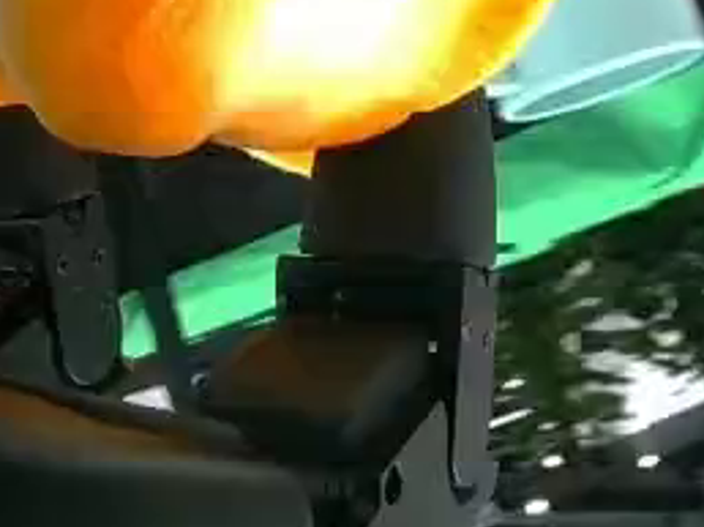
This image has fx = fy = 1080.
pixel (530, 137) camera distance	0.98 meters
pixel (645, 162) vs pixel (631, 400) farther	pixel (631, 400)
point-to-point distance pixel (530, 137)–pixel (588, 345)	3.92 meters
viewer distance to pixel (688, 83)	1.03 meters
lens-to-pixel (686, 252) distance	4.62 meters
